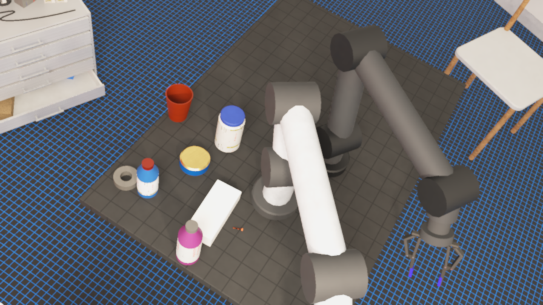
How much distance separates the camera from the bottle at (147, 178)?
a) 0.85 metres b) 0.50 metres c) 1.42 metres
c)
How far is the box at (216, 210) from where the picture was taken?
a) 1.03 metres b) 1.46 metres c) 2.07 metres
b)
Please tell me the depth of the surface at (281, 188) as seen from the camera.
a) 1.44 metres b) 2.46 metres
a)
